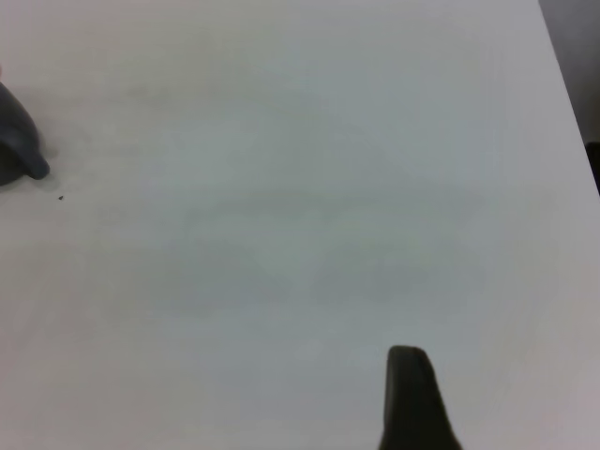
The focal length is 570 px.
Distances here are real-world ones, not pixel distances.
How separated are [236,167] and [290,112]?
0.09 m

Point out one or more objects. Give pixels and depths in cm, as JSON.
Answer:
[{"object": "cup", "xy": [18, 140], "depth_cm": 51.5}]

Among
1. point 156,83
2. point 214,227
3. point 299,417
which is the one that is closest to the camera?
point 299,417

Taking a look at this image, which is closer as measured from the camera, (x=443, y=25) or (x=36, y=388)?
(x=36, y=388)

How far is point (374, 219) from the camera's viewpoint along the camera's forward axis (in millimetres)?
538

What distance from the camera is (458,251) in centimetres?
52.1

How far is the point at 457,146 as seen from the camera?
57.8 cm

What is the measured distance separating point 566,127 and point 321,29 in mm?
288

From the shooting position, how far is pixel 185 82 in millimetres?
625

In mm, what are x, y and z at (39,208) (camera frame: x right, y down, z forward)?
(-243, -20, 549)

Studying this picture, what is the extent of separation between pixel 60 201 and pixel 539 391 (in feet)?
1.50

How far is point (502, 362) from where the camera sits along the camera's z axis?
18.54 inches

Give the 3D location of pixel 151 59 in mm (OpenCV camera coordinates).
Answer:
(-161, -191, 643)

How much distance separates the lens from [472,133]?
23.07 inches

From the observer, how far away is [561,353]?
1.555ft

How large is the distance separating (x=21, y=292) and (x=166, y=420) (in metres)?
0.18

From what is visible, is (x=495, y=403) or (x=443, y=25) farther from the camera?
(x=443, y=25)

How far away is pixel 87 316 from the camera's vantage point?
1.627ft
